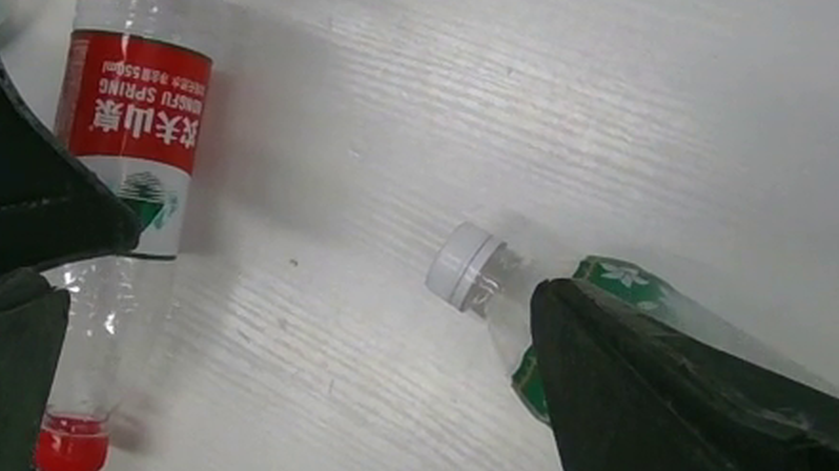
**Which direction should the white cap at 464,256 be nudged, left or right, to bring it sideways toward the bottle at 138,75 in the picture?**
left

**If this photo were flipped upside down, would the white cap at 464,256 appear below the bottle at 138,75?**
no

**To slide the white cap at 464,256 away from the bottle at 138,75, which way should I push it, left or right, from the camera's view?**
right

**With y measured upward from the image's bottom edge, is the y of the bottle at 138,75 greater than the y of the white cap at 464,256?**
yes

